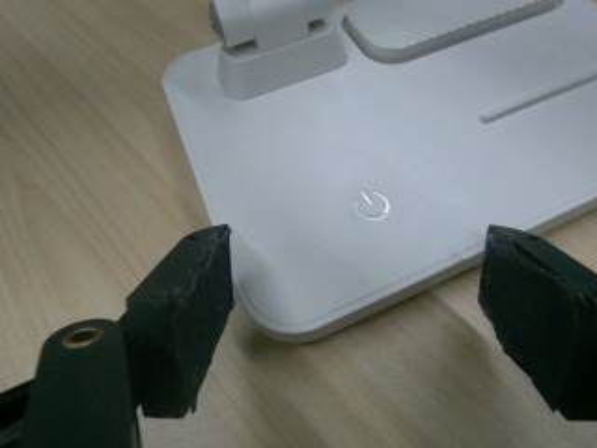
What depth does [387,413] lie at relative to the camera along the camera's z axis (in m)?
0.10

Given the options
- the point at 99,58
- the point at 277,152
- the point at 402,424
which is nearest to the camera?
the point at 402,424

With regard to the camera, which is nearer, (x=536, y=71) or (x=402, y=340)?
(x=402, y=340)

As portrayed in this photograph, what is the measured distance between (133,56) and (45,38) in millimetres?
55

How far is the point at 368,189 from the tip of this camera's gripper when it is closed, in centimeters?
1.7

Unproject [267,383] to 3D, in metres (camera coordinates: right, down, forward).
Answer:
(-0.008, 0.041, 0.104)

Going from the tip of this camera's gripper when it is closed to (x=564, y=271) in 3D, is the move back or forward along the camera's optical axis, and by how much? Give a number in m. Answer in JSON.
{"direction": "back", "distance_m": 0.045}

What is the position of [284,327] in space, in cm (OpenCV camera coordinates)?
(-0.3, 2.7, 10.6)

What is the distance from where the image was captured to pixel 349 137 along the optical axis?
0.424ft

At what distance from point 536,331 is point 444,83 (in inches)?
3.89

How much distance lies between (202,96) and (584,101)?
130mm

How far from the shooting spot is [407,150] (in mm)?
122

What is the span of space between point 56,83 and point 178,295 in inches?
6.60

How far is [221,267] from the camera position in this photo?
8.4 cm

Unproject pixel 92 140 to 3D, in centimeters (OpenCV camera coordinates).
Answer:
(-8.0, -3.3, 16.3)

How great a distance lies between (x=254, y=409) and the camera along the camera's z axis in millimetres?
101

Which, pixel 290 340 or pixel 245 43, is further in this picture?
pixel 245 43

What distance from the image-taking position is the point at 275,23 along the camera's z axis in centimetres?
13.6

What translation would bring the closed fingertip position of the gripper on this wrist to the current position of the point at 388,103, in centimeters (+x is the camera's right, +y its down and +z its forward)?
(1.6, -4.8, 2.6)

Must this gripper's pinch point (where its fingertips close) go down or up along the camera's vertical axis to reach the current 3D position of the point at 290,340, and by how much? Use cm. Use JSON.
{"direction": "down", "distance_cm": 2.4}

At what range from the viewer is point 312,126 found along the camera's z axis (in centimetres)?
13.5

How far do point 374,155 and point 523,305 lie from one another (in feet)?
0.21

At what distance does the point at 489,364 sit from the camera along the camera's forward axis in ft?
0.33

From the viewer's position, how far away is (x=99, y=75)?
0.612 ft

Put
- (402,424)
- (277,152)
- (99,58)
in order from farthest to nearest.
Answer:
1. (99,58)
2. (277,152)
3. (402,424)

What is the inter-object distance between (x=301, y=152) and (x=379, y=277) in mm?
47
